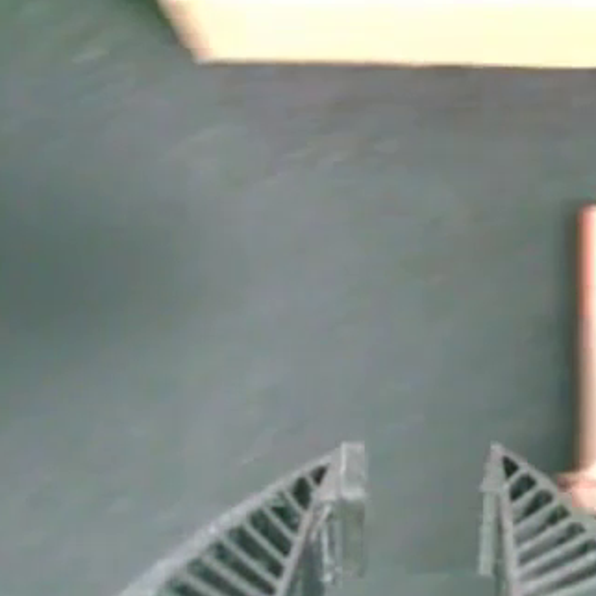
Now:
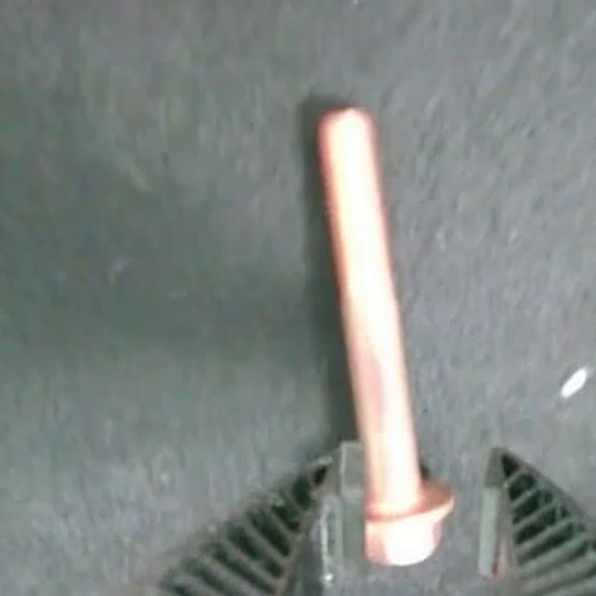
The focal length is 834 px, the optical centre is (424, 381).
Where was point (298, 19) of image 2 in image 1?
[583, 145]
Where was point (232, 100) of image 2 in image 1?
[531, 185]
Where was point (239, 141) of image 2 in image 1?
[530, 210]
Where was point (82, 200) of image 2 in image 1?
[417, 230]
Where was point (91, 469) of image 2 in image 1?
[370, 420]
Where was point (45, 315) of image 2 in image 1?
[369, 302]
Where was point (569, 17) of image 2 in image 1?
out of view
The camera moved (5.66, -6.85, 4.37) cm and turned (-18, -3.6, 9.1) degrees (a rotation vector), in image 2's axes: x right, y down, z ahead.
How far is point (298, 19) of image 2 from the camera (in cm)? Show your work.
In image 1: (583, 145)
Lens distortion: small
Without the rotation = (583, 145) rotated by (18, 3.6, -9.1) degrees = (599, -215)
Shift in x = 599 - 298 = 301 px
Pixels from centre = 599 - 424 = 175 px
Depth = (focal length * move right - pixels from centre * move ahead) / shift = (834 * 5.66 - 175 * 4.37) / 301 = (4720.44 - 764.75) / 301 = 3955.69 / 301 = 13.1 cm
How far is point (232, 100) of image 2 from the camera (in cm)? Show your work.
In image 1: (531, 185)
Lens distortion: small
Without the rotation = (531, 185) rotated by (18, 3.6, -9.1) degrees = (544, -150)
Shift in x = 544 - 232 = 312 px
Pixels from centre = 544 - 424 = 120 px
Depth = (focal length * move right - pixels from centre * move ahead) / shift = (834 * 5.66 - 120 * 4.37) / 312 = (4720.44 - 524.4) / 312 = 4196.04 / 312 = 13.4 cm
